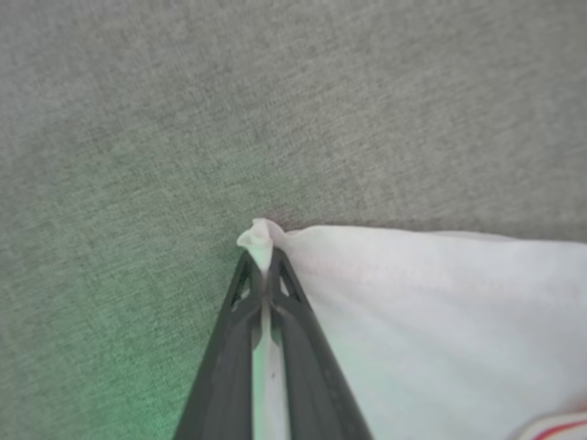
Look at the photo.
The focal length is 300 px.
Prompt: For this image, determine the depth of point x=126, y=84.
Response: 8.8 cm

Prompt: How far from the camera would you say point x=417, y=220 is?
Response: 10.8 cm

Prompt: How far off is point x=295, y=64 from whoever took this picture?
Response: 9.6 cm

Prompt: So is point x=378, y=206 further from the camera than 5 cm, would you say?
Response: Yep

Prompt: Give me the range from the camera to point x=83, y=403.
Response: 9.9 cm

